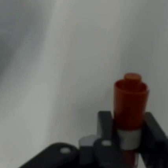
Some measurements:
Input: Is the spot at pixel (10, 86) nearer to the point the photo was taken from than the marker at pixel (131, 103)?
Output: no
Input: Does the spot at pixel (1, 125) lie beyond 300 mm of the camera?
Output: no
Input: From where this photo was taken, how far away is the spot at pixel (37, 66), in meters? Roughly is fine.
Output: The spot at pixel (37, 66) sits about 0.21 m away.
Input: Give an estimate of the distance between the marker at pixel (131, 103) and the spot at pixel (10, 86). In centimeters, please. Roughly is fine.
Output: I get 9 cm.
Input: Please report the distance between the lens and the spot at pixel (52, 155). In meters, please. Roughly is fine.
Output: Close to 0.11 m.
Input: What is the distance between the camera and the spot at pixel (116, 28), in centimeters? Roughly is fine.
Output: Maybe 23 cm.
